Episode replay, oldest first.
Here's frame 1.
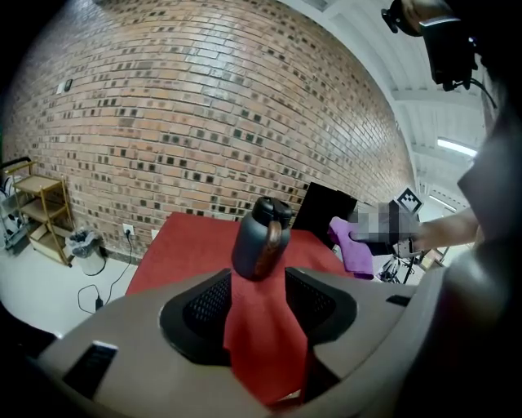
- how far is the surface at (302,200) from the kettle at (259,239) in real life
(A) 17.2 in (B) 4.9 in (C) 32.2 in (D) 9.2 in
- (C) 32.2 in
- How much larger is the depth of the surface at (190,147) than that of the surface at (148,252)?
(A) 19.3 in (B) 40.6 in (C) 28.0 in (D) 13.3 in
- (D) 13.3 in
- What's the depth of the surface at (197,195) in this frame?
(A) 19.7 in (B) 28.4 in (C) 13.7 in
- (B) 28.4 in
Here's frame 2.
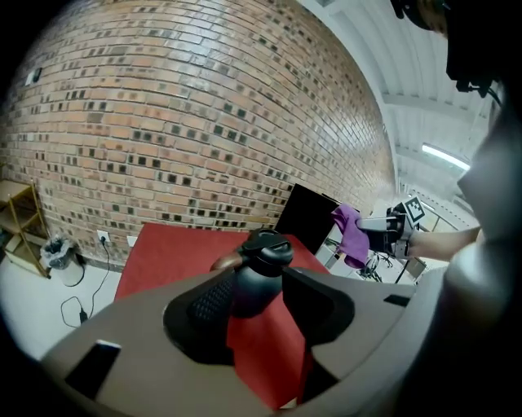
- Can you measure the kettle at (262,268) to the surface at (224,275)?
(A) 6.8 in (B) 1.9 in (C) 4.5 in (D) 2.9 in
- (C) 4.5 in
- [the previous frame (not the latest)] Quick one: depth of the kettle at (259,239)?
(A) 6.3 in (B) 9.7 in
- (B) 9.7 in
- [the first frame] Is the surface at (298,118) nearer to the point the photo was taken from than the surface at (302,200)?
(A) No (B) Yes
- (B) Yes
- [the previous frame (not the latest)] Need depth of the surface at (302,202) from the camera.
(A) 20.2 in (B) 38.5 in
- (B) 38.5 in
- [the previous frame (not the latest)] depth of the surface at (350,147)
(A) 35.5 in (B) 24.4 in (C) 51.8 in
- (A) 35.5 in
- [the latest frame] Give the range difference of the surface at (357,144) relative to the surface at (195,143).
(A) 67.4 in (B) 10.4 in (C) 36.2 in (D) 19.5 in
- (D) 19.5 in
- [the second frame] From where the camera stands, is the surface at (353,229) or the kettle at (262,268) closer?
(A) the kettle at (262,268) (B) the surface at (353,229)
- (A) the kettle at (262,268)
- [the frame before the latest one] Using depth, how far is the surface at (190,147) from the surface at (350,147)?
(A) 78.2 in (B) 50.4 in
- (B) 50.4 in
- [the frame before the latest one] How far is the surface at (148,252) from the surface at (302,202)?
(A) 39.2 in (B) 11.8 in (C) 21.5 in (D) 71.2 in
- (A) 39.2 in
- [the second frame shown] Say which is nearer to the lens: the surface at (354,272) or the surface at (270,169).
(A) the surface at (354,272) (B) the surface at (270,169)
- (B) the surface at (270,169)
